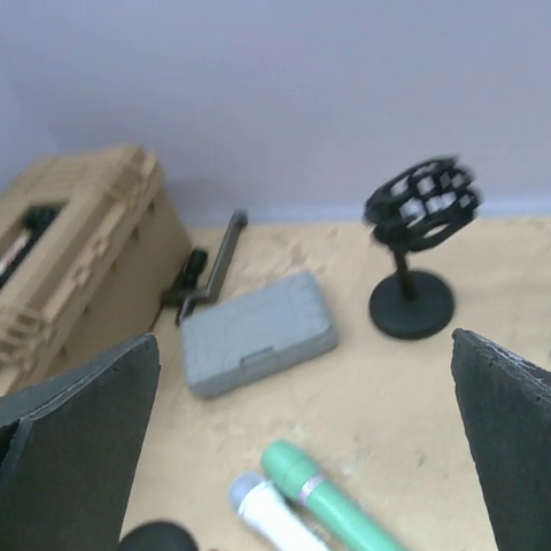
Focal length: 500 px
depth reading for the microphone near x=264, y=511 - 48 centimetres
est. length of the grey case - 19 centimetres
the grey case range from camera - 63 centimetres
